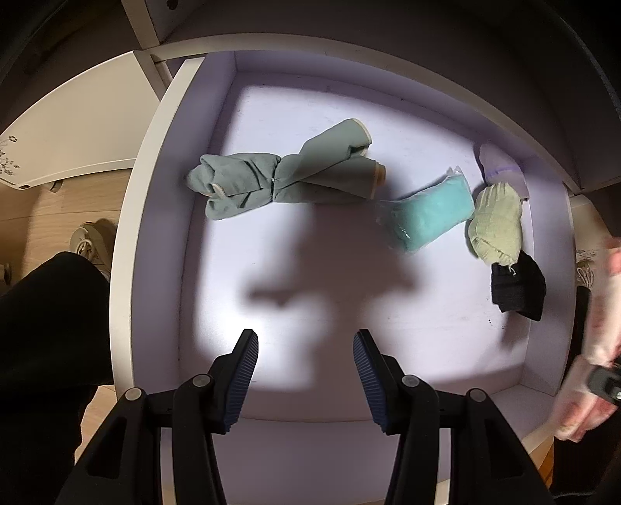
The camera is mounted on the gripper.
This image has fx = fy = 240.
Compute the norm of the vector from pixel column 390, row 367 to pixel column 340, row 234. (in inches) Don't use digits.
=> six inches
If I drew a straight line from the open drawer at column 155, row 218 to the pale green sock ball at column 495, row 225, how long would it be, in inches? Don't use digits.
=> eleven inches
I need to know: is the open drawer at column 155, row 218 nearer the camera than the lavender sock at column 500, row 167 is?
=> yes
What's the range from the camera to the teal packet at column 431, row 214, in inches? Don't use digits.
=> seven inches
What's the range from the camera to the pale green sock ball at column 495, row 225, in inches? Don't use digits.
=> seven inches
